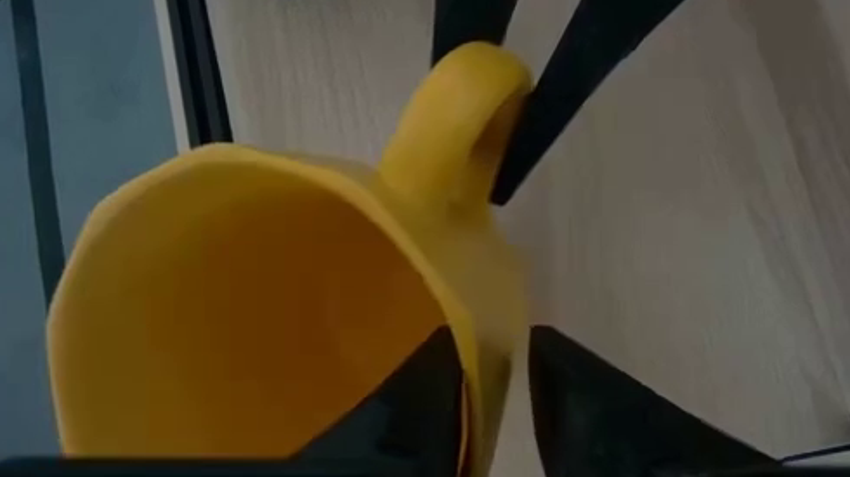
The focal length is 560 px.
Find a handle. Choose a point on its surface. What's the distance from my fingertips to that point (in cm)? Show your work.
Where the fingertips would meet: pixel (507, 356), depth ~ 11.0 cm
Handle: pixel (441, 162), depth ~ 9.8 cm
Ahead = object depth - fingertip depth = 9.8 - 11.0 = -1.2 cm
Right of the fingertips ~ -1.3 cm
Down from the fingertips ~ -3.6 cm
Total distance = sqrt(ahead**2 + right**2 + down**2) = sqrt((-1.2)**2 + (-1.3)**2 + (-3.6)**2) = 4.0 cm
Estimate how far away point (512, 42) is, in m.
0.216
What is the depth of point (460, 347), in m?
0.089
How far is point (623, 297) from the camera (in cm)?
19.7
